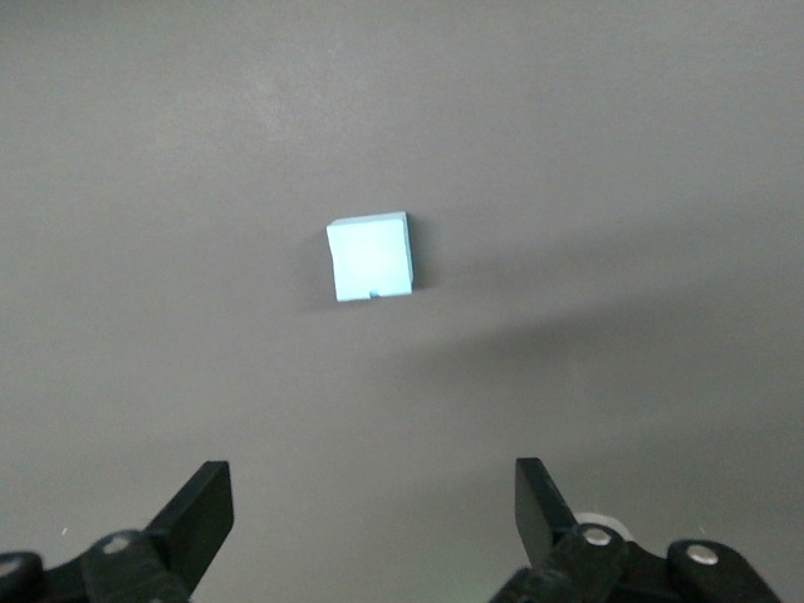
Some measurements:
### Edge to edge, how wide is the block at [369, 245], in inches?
Something like 2.4 inches.

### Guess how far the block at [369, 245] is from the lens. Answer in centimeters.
Approximately 37.1 centimeters.

